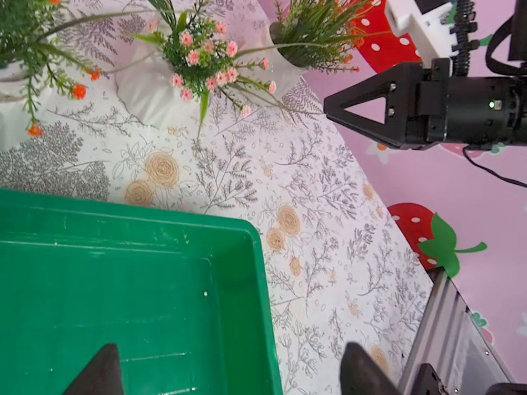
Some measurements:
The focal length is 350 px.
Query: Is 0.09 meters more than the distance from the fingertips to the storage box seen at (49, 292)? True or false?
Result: false
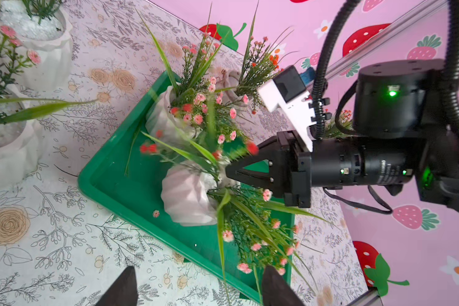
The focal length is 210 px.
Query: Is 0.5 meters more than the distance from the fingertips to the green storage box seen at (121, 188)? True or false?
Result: true
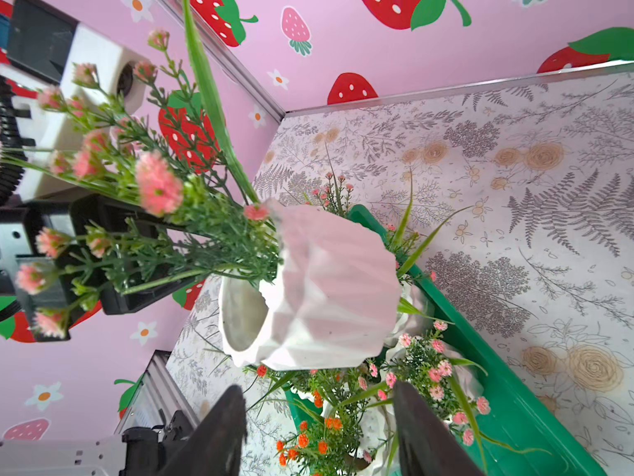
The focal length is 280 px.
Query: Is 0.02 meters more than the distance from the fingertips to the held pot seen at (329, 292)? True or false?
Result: false
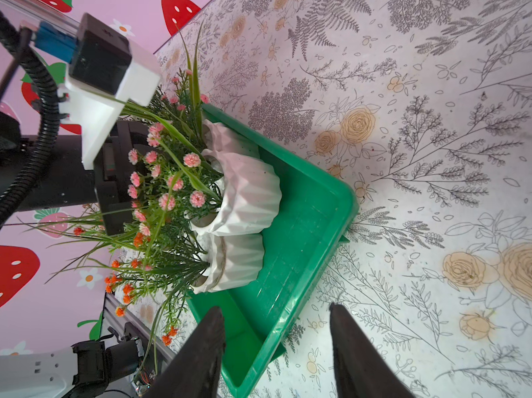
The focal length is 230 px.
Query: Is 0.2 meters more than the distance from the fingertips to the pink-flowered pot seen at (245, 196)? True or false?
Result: true
